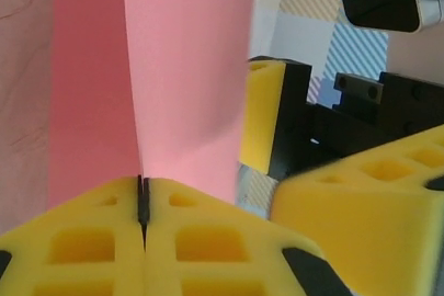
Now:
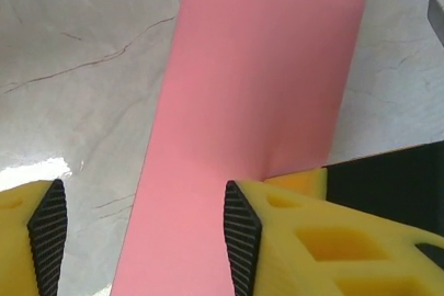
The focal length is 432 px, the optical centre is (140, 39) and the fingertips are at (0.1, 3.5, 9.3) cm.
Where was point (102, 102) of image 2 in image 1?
[15, 51]
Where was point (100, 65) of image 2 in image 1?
[12, 17]
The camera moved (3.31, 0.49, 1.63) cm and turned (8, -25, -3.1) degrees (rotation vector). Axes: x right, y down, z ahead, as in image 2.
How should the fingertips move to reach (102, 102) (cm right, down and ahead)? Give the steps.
Match in image 1: (15, 51)
Lens distortion: small
Without the rotation = (15, 51) rotated by (-8, 25, 3.1) degrees = (205, 110)
Disparity in x = 205 - 102 = 103 px
Pixels from centre = 205 - 140 = 65 px
Depth = (focal length · move right - pixels from centre · move ahead) / disparity = (432 · 3.31 - 65 · 1.63) / 103 = (1429.92 - 105.95) / 103 = 1323.97 / 103 = 12.9 cm
Right of the camera = (x - centre x) · depth / focal length = (102 - 140) · 12.9 / 432 = -1.1 cm
Down from the camera = (y - centre y) · depth / focal length = (102 - 39) · 12.9 / 432 = 1.9 cm
Offset = (right, down, depth) - fingertips = (-1.1, 1.9, 12.9) - (0.1, 3.5, 9.3) = (-1.2, -1.6, 3.6) cm
Would closing now pinch that exact spot? no
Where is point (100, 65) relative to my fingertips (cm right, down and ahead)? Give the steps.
Match in image 1: (12, 17)
Lens distortion: small
Without the rotation = (12, 17) rotated by (-8, 25, 3.1) degrees = (204, 77)
Disparity in x = 204 - 100 = 104 px
Pixels from centre = 204 - 140 = 64 px
Depth = (focal length · move right - pixels from centre · move ahead) / disparity = (432 · 3.31 - 64 · 1.63) / 104 = (1429.92 - 104.32) / 104 = 1325.6 / 104 = 12.7 cm
Right of the camera = (x - centre x) · depth / focal length = (100 - 140) · 12.7 / 432 = -1.2 cm
Down from the camera = (y - centre y) · depth / focal length = (65 - 39) · 12.7 / 432 = 0.8 cm
Offset = (right, down, depth) - fingertips = (-1.2, 0.8, 12.7) - (0.1, 3.5, 9.3) = (-1.3, -2.7, 3.4) cm
Would closing now pinch that exact spot? no
